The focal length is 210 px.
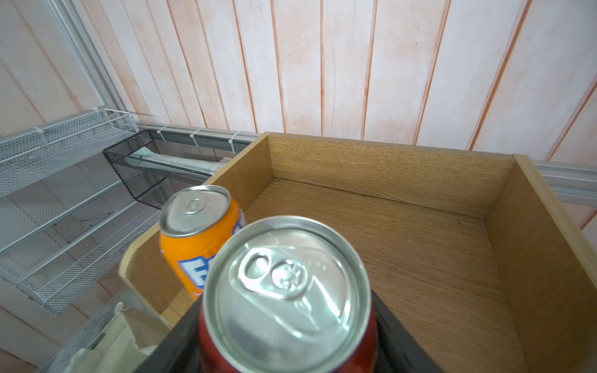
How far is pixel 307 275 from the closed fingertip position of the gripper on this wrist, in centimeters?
3.4

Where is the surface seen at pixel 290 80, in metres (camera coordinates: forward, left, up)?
(0.351, -0.011, 0.161)

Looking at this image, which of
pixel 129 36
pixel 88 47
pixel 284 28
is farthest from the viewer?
pixel 88 47

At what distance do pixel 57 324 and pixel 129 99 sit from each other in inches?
23.28

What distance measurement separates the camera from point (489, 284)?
199 mm

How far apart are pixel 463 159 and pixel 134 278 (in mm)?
358

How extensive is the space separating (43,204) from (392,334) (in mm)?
699

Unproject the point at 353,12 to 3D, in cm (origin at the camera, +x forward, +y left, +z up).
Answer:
(27.0, -9.1, 20.7)

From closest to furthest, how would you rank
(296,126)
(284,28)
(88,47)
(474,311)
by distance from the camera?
(474,311) → (284,28) → (296,126) → (88,47)

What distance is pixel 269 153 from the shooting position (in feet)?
1.182

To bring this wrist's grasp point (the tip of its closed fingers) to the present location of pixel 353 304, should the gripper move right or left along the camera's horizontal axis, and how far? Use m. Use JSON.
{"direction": "right", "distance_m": 0.023}

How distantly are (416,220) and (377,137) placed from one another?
13.2 cm

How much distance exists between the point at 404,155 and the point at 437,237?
98 millimetres

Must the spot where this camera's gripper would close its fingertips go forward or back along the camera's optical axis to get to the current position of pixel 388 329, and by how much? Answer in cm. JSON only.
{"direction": "back", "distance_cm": 2.5}

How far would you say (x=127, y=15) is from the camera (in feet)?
1.390

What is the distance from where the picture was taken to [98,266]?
1.655 ft

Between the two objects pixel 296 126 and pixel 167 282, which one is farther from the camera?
pixel 296 126

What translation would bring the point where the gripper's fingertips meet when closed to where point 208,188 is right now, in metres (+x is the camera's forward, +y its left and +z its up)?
(0.080, 0.062, 0.046)

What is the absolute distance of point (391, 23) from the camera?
0.258 metres

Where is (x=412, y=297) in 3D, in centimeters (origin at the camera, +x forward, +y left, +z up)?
(20.0, -12.3, -10.3)

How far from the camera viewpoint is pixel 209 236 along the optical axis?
0.142 meters

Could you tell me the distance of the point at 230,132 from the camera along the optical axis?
44.5 cm

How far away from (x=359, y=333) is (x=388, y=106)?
0.312 meters

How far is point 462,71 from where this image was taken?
0.250 metres

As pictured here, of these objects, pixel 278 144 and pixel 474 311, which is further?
pixel 278 144

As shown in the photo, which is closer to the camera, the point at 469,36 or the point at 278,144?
the point at 469,36

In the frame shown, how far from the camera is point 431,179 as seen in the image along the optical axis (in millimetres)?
263
